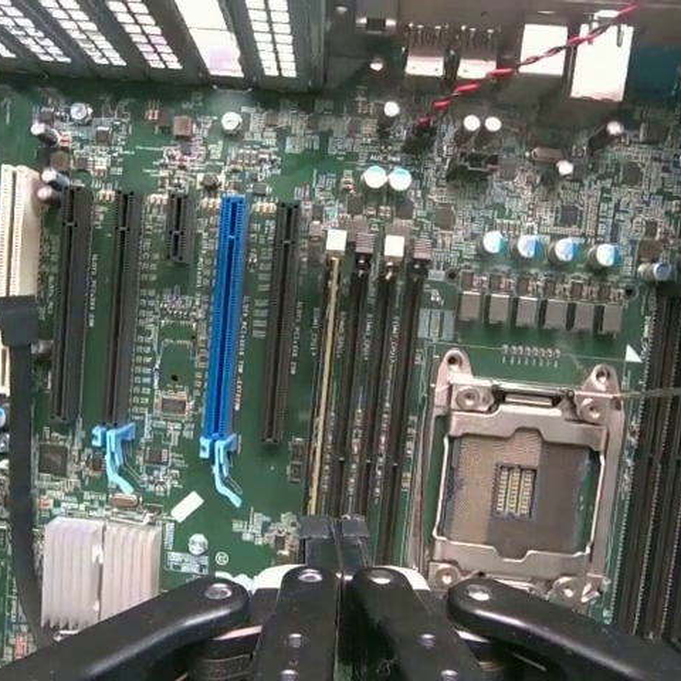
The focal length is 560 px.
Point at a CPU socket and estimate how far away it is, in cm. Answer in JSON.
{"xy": [531, 464], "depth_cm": 21.2}
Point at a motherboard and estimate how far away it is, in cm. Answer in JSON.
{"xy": [231, 405], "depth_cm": 21.8}
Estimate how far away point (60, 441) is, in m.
0.225
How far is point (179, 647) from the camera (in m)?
0.091
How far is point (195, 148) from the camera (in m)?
0.214
